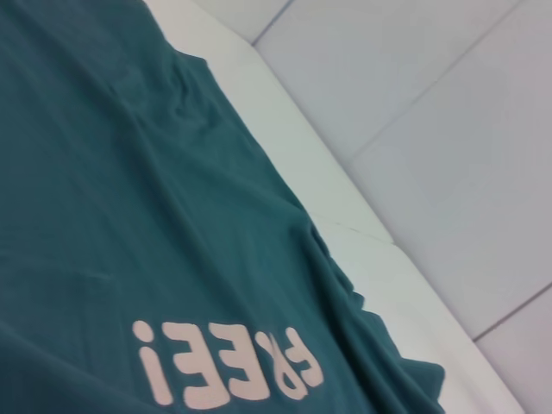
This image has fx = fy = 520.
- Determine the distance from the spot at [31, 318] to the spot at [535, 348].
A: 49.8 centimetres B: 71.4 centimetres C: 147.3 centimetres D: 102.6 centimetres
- B
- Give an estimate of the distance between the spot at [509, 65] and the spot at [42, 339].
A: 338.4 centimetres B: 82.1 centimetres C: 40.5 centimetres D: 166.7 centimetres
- B
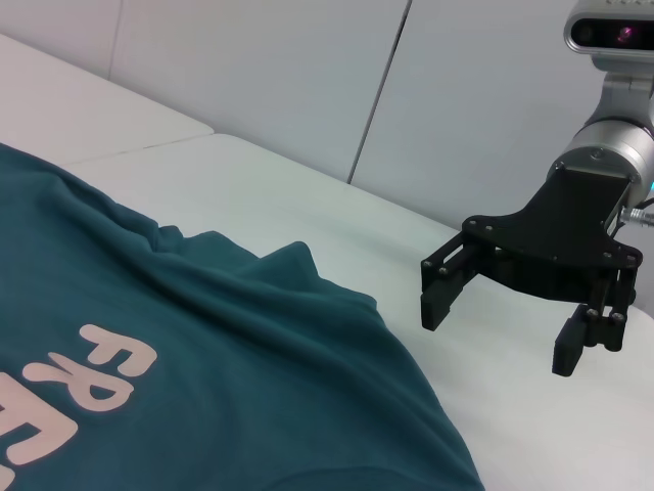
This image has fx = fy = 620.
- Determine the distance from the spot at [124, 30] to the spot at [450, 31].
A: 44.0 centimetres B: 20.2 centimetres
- A
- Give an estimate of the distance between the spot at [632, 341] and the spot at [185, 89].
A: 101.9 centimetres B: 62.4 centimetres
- B
